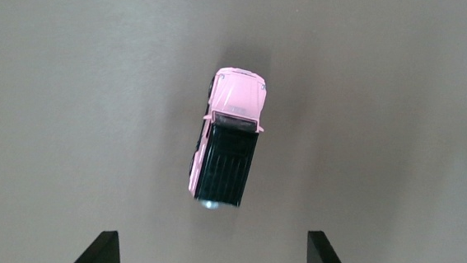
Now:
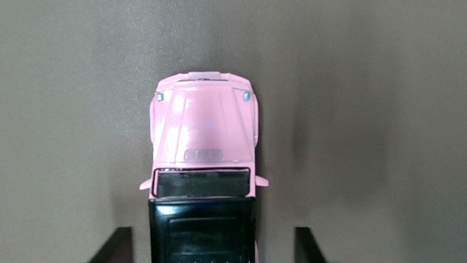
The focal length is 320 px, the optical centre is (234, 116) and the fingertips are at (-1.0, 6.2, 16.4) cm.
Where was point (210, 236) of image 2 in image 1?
[236, 146]
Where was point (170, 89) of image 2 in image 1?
[227, 74]
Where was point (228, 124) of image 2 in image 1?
[251, 98]
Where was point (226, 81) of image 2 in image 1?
[254, 77]
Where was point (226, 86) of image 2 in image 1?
[254, 80]
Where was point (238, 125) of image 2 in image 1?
[256, 100]
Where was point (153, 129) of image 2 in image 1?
[214, 91]
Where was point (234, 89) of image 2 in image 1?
[258, 82]
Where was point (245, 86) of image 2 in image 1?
[262, 82]
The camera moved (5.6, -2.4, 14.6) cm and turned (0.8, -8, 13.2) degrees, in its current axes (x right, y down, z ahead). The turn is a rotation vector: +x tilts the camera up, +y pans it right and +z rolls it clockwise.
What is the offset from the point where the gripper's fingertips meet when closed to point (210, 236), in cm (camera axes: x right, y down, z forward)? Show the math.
In image 1: (236, 146)
Lens distortion: small
With the camera's turn undone = (236, 146) rotated by (-0.8, 8, -13.2) degrees = (288, 144)
Parallax in y = 144 - 236 = -92 px
Pixels from centre = 144 - 116 = 28 px
Depth = (focal length * move down - pixels from centre * move ahead) / parallax = (320 * (-2.4) - 28 * 14.6) / (-92) = (-768 - 408.8) / (-92) = -1176.8 / (-92) = 12.8 cm
Right of the camera = (x - centre x) * depth / focal length = (210 - 234) * 12.8 / 320 = -1.0 cm
Down from the camera = (y - centre y) * depth / focal length = (236 - 116) * 12.8 / 320 = 4.8 cm
From the fingertips = (right, down, depth) - fingertips = (-1.0, 4.8, 12.8) - (-1.0, 6.2, 16.4) = (0.0, -1.4, -3.6) cm
Between the fingers? maybe
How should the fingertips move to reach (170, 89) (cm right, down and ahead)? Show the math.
In image 1: (227, 74)
Lens distortion: small
With the camera's turn undone = (227, 74) rotated by (-0.8, 8, -13.2) degrees = (262, 76)
Parallax in x = 262 - 170 = 92 px
Pixels from centre = 262 - 234 = 28 px
Depth = (focal length * move right - pixels from centre * move ahead) / parallax = (320 * 5.6 - 28 * 14.6) / 92 = (1792 - 408.8) / 92 = 1383.2 / 92 = 15.0 cm
Right of the camera = (x - centre x) * depth / focal length = (170 - 234) * 15.0 / 320 = -3.0 cm
Down from the camera = (y - centre y) * depth / focal length = (89 - 116) * 15.0 / 320 = -1.3 cm
From the fingertips = (right, down, depth) - fingertips = (-3.0, -1.3, 15.0) - (-1.0, 6.2, 16.4) = (-2.0, -7.5, -1.4) cm
Between the fingers? no
